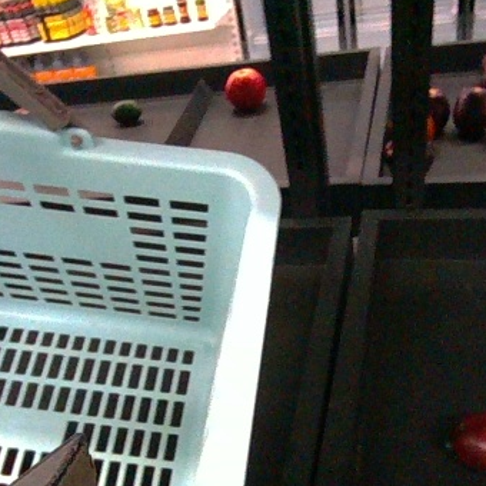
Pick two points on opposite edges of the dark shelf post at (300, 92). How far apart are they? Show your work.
Physical size ≈ 5.5 cm
Edges: (277, 95), (318, 90)
Size in pixels = sqrt((318 - 277)^2 + (95 - 90)^2) = 41 px
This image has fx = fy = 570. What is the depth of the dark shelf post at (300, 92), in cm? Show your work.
Depth = focal length * physical size / size in pixels = 570 * 5.5 / 41 = 76.5 cm
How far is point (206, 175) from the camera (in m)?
0.343
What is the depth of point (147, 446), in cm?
45.9
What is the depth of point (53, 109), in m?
0.320
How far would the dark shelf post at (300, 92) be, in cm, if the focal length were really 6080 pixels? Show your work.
Depth = focal length * physical size / size in pixels = 6080 * 5.5 / 41 = 815.6 cm
